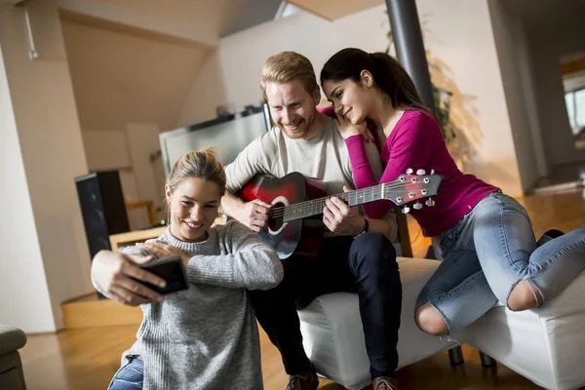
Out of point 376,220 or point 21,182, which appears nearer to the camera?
point 376,220

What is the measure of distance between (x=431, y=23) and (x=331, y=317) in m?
4.73

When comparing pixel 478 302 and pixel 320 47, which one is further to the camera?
pixel 320 47

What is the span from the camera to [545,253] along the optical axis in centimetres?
128

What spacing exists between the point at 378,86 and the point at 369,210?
361 mm

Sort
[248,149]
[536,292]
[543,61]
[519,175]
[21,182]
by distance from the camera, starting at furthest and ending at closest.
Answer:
1. [543,61]
2. [519,175]
3. [21,182]
4. [248,149]
5. [536,292]

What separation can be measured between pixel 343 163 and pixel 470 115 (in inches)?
169

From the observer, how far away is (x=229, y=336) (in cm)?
135

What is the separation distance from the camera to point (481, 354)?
5.43 feet

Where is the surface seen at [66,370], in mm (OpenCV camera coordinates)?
(-1101, 854, 2691)

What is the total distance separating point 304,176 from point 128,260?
25.6 inches

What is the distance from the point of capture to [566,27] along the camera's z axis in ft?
29.8

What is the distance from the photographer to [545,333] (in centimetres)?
127

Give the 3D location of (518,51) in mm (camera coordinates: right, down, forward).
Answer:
(3090, -1969, 7555)

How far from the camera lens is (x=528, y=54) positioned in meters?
8.80

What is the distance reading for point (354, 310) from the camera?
155cm

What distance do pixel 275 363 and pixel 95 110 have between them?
4.48 meters

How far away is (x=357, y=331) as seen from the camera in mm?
1545

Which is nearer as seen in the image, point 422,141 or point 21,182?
point 422,141

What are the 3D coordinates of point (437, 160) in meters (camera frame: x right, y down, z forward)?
(0.41, -0.10, 1.55)

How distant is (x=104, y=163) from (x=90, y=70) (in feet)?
3.25

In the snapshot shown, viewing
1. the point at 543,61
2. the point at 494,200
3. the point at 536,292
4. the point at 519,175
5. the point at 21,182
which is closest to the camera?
the point at 536,292

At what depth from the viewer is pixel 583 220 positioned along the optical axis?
11.2ft
